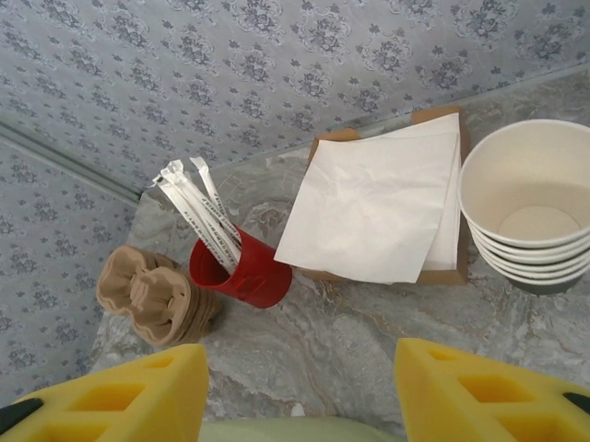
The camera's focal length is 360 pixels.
Express the red cup's location in a fingertip-centered frame whose axes match the camera (x forward, y right, z up). Units: centimetres.
(38.3, -5.0, -4.6)
